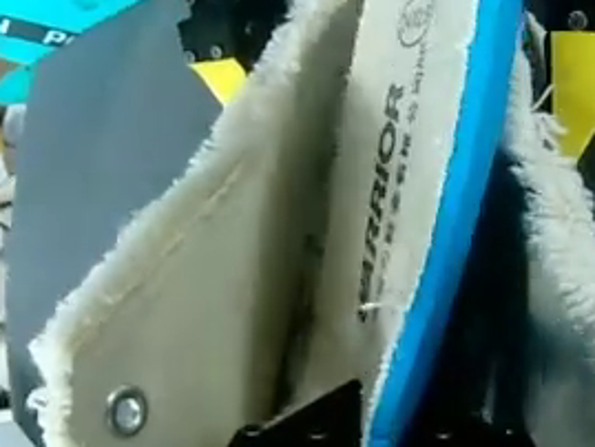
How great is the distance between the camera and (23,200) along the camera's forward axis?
0.338 metres

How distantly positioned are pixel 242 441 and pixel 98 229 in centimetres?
19.9

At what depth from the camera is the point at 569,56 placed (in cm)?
7.3

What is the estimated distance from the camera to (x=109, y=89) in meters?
0.254

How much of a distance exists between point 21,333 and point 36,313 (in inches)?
1.88

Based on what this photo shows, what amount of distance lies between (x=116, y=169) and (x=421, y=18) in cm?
19.7

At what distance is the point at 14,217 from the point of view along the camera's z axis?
351mm

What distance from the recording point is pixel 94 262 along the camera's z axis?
0.248 meters

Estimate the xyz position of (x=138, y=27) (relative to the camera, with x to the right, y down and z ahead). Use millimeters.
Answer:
(-95, -110, 242)

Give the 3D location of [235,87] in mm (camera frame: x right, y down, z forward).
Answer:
(-18, -38, 128)

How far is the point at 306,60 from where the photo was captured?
0.110 metres

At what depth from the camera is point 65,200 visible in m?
0.279

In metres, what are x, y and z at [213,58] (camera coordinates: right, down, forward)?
(-0.025, -0.046, 0.126)

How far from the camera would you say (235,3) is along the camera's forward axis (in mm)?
115

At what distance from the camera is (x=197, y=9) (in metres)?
0.122
